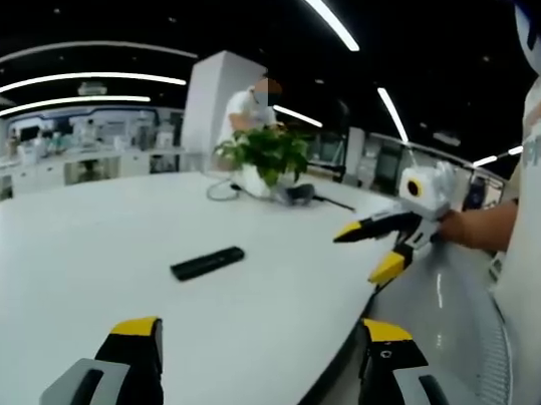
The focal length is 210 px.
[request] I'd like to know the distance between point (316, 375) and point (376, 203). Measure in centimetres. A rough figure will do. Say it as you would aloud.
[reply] one hundred thirteen centimetres
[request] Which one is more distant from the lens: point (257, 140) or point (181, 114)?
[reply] point (181, 114)
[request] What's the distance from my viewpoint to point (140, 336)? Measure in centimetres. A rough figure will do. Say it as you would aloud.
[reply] seven centimetres
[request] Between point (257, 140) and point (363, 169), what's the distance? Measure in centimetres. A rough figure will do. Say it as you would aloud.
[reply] four hundred seventeen centimetres
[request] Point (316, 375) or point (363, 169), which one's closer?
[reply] point (316, 375)
